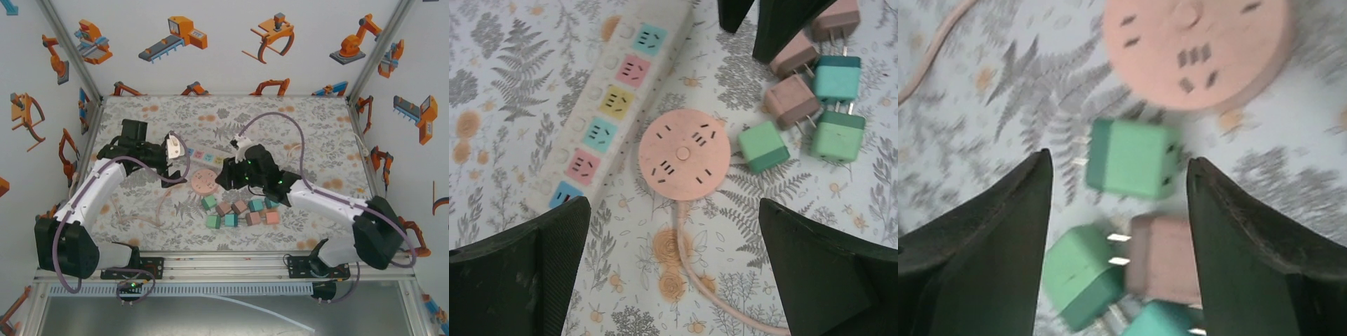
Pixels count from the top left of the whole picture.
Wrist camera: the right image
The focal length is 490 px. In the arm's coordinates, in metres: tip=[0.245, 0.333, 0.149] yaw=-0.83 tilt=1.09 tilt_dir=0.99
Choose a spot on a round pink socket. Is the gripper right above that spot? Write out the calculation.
Round pink socket: pixel (1197, 13)
Spot straight below the gripper: (1228, 175)
Gap right in the image ≈ -0.005 m
Gap up in the image ≈ 0.082 m
Image right, in the arm's axes = (cos(yaw), sin(yaw)) = (cos(-0.83), sin(-0.83)) = (0.675, -0.738)
Image up, in the arm's axes = (-sin(yaw), cos(yaw)) = (0.738, 0.675)
Move = gap right * image right + gap up * image up = -0.005 * (0.675, -0.738) + 0.082 * (0.738, 0.675) = (0.057, 0.059) m
New position = tip + move = (0.245, 0.333) + (0.057, 0.059) = (0.302, 0.392) m
Length of the move = sqrt(0.057^2 + 0.059^2) = 0.082 m
Lined up (within 0.02 m)? 0.082 >= 0.02, so no
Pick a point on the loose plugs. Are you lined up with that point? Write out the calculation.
Loose plugs: pixel (1136, 288)
Spot straight below the gripper: (1228, 175)
Gap right in the image ≈ -0.044 m
Gap up in the image ≈ -0.059 m
Image right, in the arm's axes = (cos(yaw), sin(yaw)) = (cos(-0.83), sin(-0.83)) = (0.675, -0.738)
Image up, in the arm's axes = (-sin(yaw), cos(yaw)) = (0.738, 0.675)
Move = gap right * image right + gap up * image up = -0.044 * (0.675, -0.738) + (-0.059) * (0.738, 0.675) = (-0.073, -0.007) m
New position = tip + move = (0.245, 0.333) + (-0.073, -0.007) = (0.172, 0.326) m
Length of the move = sqrt((-0.073)^2 + (-0.007)^2) = 0.073 m
Lined up (within 0.02 m)? 0.073 >= 0.02, so no
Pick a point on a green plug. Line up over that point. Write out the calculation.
Green plug: pixel (1136, 159)
Spot straight below the gripper: (1228, 175)
Gap right in the image ≈ -0.043 m
Gap up in the image ≈ 0.008 m
Image right, in the arm's axes = (cos(yaw), sin(yaw)) = (cos(-0.83), sin(-0.83)) = (0.675, -0.738)
Image up, in the arm's axes = (-sin(yaw), cos(yaw)) = (0.738, 0.675)
Move = gap right * image right + gap up * image up = -0.043 * (0.675, -0.738) + 0.008 * (0.738, 0.675) = (-0.023, 0.037) m
New position = tip + move = (0.245, 0.333) + (-0.023, 0.037) = (0.222, 0.370) m
Length of the move = sqrt((-0.023)^2 + 0.037^2) = 0.044 m
Lined up before moving (within 0.02 m)? 0.044 >= 0.02, so no
